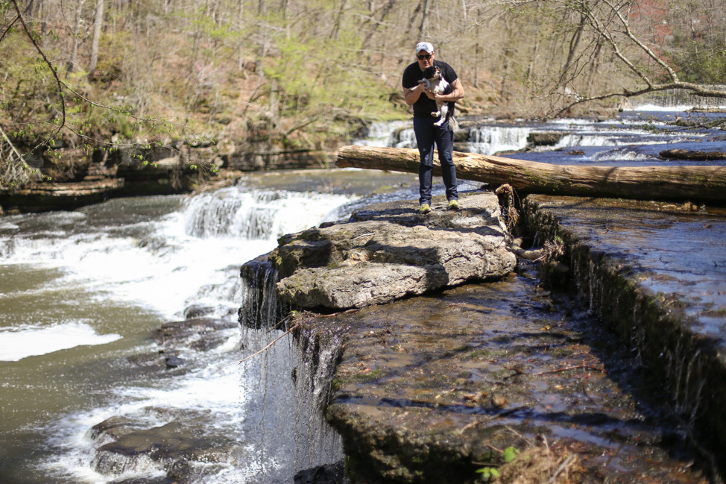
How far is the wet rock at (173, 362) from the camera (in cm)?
824.2
